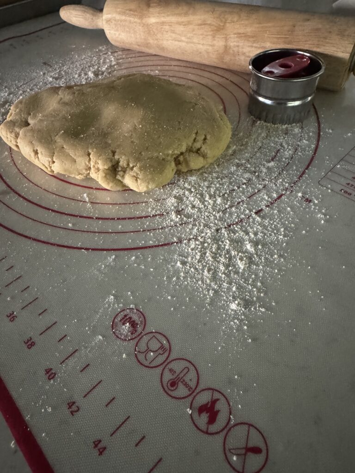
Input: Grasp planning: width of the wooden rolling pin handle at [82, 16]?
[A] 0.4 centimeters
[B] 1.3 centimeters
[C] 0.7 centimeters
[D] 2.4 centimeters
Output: [D]
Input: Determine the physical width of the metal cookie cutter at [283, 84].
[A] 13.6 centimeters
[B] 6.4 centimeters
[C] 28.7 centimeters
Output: [B]
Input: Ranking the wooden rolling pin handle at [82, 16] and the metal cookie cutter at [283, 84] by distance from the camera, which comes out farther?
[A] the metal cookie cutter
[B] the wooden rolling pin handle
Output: [B]
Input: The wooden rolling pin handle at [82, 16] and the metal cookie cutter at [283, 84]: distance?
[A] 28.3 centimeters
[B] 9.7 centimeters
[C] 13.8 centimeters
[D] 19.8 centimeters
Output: [A]
